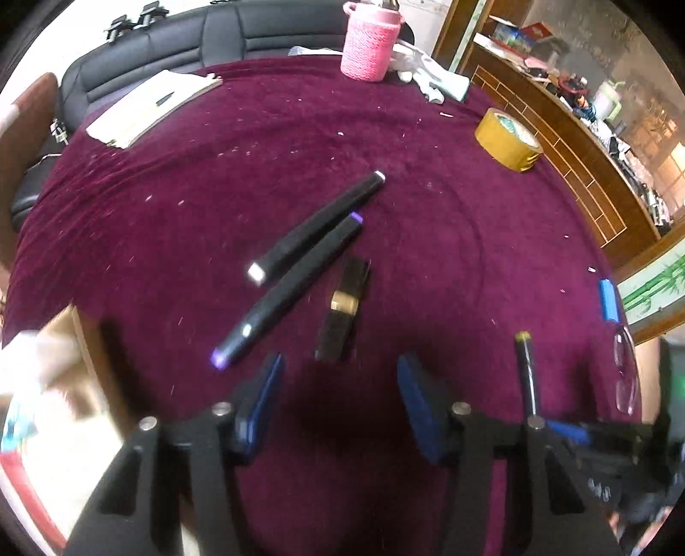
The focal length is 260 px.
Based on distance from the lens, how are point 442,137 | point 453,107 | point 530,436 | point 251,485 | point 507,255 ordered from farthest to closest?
point 453,107 > point 442,137 > point 507,255 > point 251,485 > point 530,436

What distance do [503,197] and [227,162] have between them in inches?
12.60

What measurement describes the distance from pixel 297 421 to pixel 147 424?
0.339 ft

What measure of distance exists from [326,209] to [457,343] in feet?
0.47

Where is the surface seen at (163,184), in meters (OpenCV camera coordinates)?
(-0.175, -0.102, 0.201)

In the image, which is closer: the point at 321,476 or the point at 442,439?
the point at 442,439

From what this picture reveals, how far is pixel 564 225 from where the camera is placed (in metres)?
0.29

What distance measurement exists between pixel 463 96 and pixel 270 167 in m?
0.40

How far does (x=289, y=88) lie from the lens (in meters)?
0.30

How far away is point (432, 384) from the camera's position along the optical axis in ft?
0.29

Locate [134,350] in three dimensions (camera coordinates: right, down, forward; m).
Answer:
(-0.151, 0.045, 0.143)

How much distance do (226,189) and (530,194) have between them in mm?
390

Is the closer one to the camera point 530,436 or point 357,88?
point 530,436

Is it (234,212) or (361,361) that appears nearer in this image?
(361,361)

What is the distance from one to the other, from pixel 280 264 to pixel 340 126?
0.20 meters

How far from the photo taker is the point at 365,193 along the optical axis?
21.4 centimetres

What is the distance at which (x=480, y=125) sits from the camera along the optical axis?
12.41 inches

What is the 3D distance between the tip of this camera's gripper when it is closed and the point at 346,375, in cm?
4.2

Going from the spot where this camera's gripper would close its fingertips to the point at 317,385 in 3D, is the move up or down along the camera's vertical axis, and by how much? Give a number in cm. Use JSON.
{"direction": "down", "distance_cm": 2.8}

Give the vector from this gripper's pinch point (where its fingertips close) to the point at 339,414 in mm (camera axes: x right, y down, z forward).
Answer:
(-1, 46, 24)

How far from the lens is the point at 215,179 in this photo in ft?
0.69

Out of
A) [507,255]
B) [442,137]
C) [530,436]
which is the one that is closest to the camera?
[530,436]

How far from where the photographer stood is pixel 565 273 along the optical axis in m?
0.25

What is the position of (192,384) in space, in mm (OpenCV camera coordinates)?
(-98, 63, 145)

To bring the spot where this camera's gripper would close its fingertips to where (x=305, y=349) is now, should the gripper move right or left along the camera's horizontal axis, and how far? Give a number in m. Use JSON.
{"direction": "left", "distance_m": 0.024}

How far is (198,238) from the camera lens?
0.19 metres

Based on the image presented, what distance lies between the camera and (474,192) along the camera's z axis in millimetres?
262
